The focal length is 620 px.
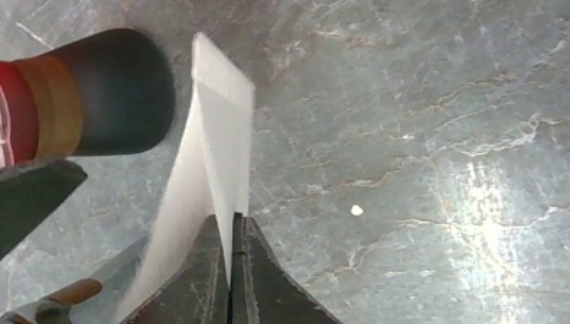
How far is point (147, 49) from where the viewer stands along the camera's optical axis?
41.7cm

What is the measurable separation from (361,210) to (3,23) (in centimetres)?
36.6

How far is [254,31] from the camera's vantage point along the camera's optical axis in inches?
14.80

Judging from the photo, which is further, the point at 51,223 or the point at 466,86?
the point at 51,223

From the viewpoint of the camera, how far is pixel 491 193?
31.7cm

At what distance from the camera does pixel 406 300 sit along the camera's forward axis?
0.359 metres

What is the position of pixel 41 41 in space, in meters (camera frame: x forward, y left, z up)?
(0.502, 0.203, 0.100)

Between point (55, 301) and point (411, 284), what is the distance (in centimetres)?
21.6

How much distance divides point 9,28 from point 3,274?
26.2 cm

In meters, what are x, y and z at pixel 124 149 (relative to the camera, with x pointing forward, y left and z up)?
(0.428, 0.113, 0.009)

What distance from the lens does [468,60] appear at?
30.8 centimetres

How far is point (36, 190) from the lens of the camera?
185mm

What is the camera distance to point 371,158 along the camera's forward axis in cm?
35.1

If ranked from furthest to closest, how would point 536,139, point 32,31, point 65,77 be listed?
point 32,31 > point 65,77 > point 536,139

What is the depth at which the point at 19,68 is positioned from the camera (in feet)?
1.150

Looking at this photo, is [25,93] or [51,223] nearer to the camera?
[25,93]

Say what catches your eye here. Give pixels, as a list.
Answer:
- brown glass server [100,93]
- filter [211,148]

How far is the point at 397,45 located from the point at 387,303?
148mm
